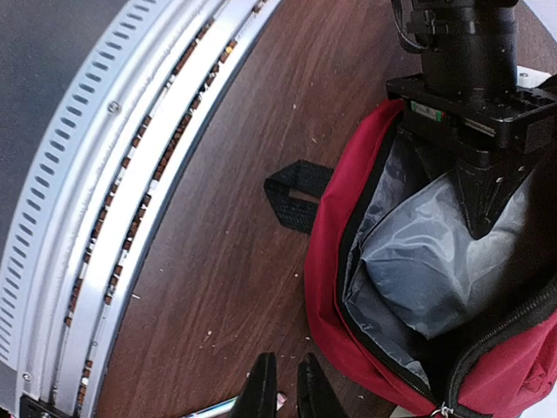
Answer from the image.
Prompt: To set a block down between the grey soft pouch at <435, 270> and the metal rail at <130, 157> in the image, which side of the grey soft pouch at <435, 270> should it go on, left or right?
Response: left

Prompt: To put the grey soft pouch at <435, 270> at the image centre by turning the camera, should the camera turn left or right?
Response: right

Prompt: If only the metal rail at <130, 157> can be moved, which way, left or right, should it go in the camera image to line up with the gripper?
Response: right

